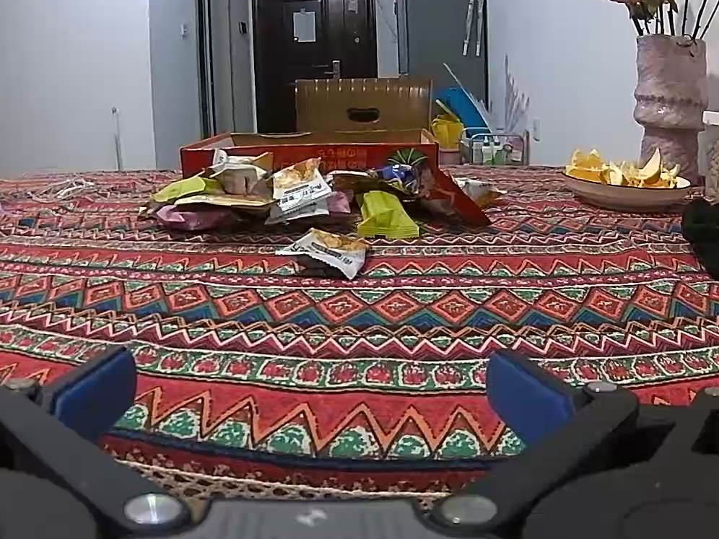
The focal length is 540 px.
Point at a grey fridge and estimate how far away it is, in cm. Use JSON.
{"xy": [429, 16], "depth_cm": 308.3}
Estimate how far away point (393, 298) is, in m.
0.35
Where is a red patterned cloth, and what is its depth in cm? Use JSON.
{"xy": [277, 384], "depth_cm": 25.2}
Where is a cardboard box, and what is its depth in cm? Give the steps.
Pixel: (338, 149)
Opposite edges: (181, 156), (437, 145)
Apparent size = sqrt((437 - 181)**2 + (156 - 145)**2) = 256 px
True size ~ 32.2 cm
Depth = focal length * true size / apparent size = 540 * 32.2 / 256 = 67.9 cm
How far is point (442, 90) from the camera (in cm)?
318.9
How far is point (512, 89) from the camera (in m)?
2.43
